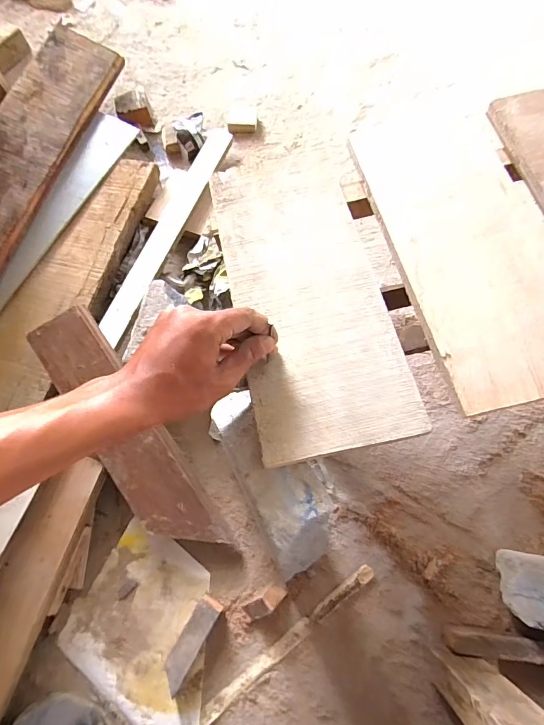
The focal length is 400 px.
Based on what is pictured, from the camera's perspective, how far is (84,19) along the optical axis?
0.870 m

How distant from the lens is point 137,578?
51.0 centimetres

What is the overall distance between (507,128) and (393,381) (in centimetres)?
33.9

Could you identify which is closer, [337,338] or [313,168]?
[337,338]

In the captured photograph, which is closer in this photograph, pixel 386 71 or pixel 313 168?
pixel 313 168

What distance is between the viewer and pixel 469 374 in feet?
1.187

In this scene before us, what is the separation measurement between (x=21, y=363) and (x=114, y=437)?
15.26 inches

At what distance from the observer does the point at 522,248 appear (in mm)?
410

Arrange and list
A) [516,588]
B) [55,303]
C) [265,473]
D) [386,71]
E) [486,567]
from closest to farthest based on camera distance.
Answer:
[265,473] → [516,588] → [486,567] → [55,303] → [386,71]

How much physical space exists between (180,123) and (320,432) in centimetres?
64.7

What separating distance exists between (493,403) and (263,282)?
24.0 centimetres

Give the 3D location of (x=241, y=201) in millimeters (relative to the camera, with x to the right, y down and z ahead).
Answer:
(-35, -181, 453)

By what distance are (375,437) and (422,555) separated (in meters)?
0.262

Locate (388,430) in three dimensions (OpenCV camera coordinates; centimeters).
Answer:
(9.8, 5.8, 33.8)

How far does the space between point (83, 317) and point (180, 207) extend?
24.1cm

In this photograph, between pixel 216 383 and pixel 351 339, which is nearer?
pixel 216 383

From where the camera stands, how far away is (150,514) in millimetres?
502

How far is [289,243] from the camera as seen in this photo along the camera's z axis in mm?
419

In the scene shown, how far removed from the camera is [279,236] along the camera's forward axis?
0.425 m

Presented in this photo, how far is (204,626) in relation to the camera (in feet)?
1.542

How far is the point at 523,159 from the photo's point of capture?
1.443 ft

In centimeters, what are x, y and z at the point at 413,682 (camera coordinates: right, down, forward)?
(16.3, 36.9, 46.3)

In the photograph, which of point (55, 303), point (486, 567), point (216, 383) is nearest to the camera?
point (216, 383)
